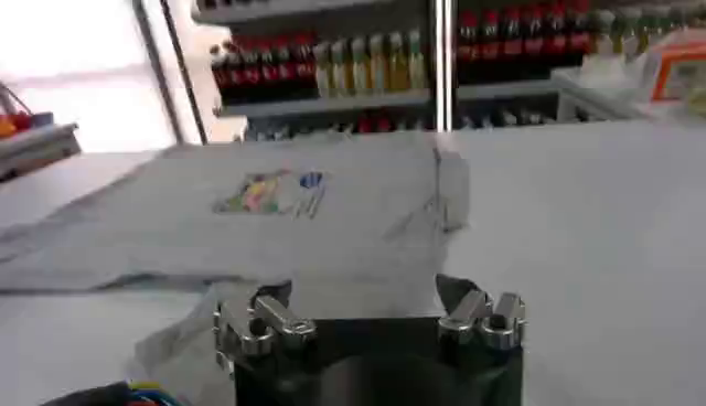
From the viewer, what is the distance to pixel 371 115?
5.161 ft

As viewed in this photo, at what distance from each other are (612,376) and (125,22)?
8.561 feet

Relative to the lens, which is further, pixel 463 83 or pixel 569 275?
pixel 463 83

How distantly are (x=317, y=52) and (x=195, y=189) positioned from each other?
0.986 metres

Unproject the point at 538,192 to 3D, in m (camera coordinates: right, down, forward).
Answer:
(0.216, -0.021, 0.431)

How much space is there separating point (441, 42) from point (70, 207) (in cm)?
108.5

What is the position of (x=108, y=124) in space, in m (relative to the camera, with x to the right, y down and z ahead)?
(-1.631, -0.562, 2.373)

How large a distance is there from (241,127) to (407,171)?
6.141 feet

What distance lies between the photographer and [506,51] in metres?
1.256

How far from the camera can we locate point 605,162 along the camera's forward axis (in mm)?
483

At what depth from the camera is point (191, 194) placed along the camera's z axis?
54.8 centimetres

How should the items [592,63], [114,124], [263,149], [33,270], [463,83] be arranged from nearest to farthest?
1. [33,270]
2. [263,149]
3. [592,63]
4. [463,83]
5. [114,124]

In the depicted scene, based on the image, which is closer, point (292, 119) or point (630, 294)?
point (630, 294)

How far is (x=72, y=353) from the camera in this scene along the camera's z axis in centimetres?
29.1

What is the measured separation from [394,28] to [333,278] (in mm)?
1524

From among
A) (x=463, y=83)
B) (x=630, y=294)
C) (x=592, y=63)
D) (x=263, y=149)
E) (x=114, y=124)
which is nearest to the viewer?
(x=630, y=294)

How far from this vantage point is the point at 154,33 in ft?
6.693

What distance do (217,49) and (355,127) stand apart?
636 mm

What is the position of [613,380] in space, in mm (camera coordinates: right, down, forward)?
(156, 103, 219)

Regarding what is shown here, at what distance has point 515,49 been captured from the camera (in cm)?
125.1

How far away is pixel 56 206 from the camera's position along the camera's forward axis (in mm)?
574

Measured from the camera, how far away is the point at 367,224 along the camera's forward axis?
1.350 ft

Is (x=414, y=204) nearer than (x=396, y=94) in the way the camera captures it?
Yes
